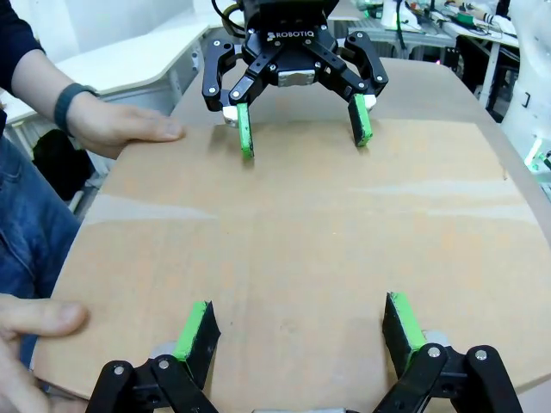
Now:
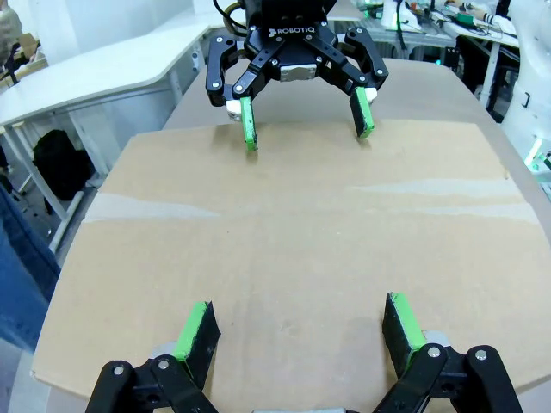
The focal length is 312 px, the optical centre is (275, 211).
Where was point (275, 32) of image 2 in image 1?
[274, 36]
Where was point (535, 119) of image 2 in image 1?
[535, 118]
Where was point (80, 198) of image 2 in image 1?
[80, 197]
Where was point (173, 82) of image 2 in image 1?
[173, 81]
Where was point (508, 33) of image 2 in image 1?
[508, 33]
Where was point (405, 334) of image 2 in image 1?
on the gripper
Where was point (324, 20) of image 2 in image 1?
[324, 23]
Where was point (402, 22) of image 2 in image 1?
[402, 22]
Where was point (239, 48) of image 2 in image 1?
[237, 52]
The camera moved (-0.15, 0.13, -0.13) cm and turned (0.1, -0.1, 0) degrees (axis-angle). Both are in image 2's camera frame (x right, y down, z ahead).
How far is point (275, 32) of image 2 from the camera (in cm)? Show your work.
In image 1: (274, 36)
Lens distortion: too large to triangulate
Depth by eye ~ 23.6 cm
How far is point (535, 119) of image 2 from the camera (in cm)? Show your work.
In image 1: (535, 118)
Lens distortion: too large to triangulate
Depth by eye ~ 46.9 cm
